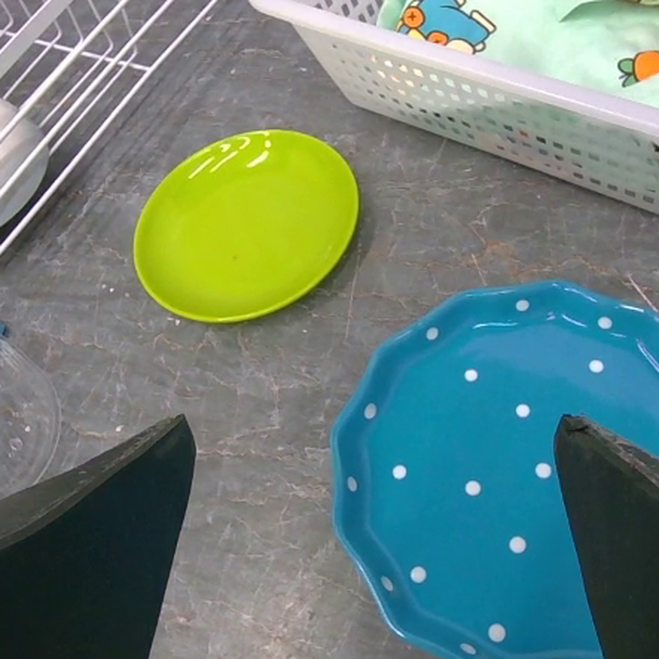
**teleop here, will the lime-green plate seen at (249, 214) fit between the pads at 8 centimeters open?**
Nope

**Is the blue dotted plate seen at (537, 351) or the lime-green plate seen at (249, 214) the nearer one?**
Should be the blue dotted plate.

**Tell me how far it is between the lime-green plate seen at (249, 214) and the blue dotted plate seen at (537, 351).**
About 21.2 centimeters apart.

